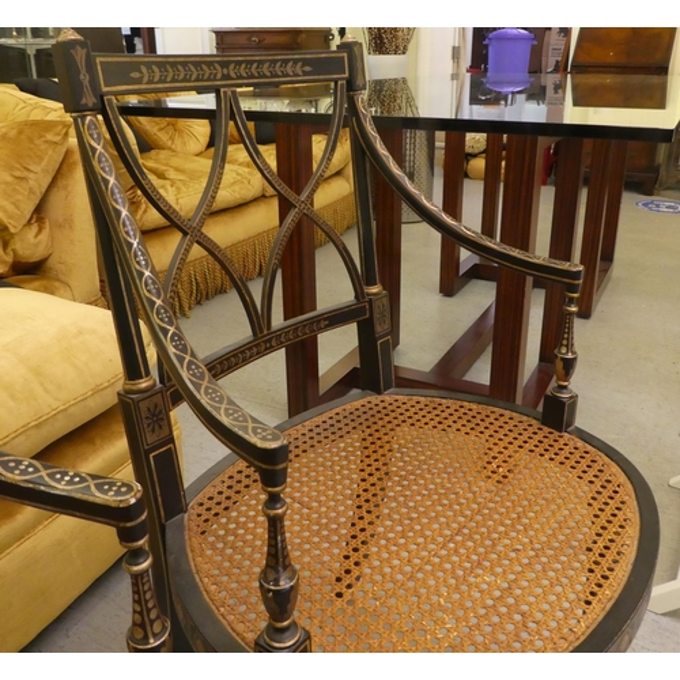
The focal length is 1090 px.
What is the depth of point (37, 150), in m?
2.58
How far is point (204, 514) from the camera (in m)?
1.61
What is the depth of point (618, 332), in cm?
328.0
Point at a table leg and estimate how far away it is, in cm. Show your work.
Pixel: (298, 268)
Edges: (290, 124), (303, 410)
Span in pixels = sqrt((303 - 290)^2 + (410 - 124)^2) = 286 px
Real span: about 66.0 cm
Distance from the camera = focal length * real span / span in pixels = 1090 * 66.0 / 286 = 251.5 cm
